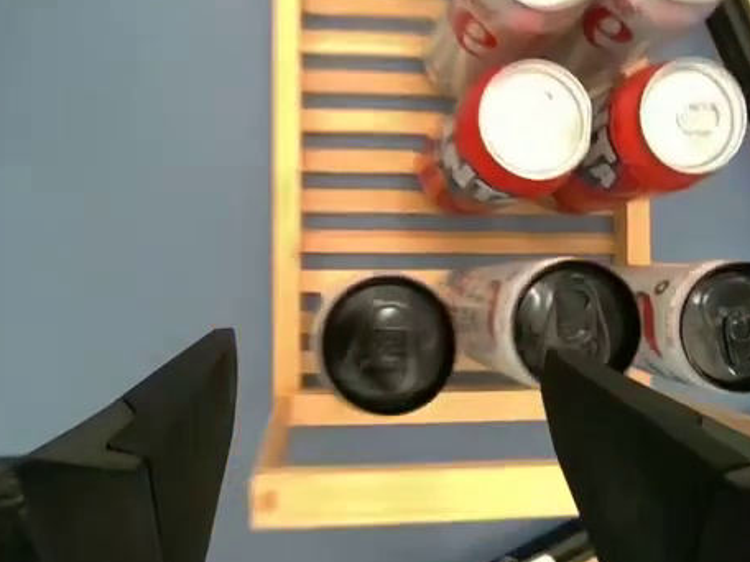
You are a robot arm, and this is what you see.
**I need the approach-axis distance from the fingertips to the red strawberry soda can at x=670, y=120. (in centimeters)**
15.0

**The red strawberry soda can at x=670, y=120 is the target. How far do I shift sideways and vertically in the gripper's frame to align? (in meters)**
0.129 right / 0.040 up

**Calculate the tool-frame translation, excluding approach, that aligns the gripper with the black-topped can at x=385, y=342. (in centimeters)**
0.1 right / 4.3 down

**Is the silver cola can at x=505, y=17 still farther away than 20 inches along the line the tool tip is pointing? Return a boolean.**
false

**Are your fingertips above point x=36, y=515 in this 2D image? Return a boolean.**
true

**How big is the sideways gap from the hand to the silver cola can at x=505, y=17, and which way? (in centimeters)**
6.4 right

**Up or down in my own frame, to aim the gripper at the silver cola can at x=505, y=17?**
up

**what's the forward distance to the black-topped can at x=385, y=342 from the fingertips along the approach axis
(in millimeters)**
97

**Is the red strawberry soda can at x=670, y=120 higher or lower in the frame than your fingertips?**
higher

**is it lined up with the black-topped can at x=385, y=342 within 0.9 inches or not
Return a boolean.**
false

